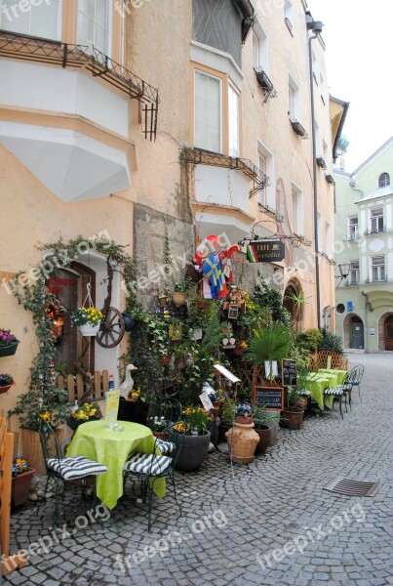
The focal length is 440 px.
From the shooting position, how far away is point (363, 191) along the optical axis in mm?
33219

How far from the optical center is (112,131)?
582 cm

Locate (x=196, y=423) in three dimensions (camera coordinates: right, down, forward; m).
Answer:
(0.00, 1.74, 5.84)

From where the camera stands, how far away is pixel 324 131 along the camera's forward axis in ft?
65.3

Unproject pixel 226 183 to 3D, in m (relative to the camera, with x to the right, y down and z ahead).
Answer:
(0.60, -2.16, 8.63)

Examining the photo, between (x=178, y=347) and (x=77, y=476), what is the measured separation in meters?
3.29

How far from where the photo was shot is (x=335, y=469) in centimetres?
595

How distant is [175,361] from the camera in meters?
7.11

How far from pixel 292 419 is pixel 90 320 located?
14.9ft

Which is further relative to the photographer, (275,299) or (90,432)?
(275,299)

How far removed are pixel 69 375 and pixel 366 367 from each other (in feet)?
55.2

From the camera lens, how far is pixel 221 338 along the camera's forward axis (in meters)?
7.67

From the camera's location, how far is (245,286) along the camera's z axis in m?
10.9

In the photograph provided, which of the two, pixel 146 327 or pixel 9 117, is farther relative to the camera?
pixel 146 327

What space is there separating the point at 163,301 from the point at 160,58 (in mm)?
4250

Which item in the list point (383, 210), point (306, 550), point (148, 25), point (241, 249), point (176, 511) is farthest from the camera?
point (383, 210)

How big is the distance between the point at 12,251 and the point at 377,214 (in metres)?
31.2

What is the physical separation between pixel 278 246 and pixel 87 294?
4816 millimetres

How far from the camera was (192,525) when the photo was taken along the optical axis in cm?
424

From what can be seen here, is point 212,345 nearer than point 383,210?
Yes

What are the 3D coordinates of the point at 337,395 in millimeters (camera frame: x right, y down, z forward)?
(3107, 2239, 9617)

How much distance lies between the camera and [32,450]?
5.03 m

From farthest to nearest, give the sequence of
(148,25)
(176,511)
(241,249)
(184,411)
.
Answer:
(241,249) > (148,25) > (184,411) > (176,511)
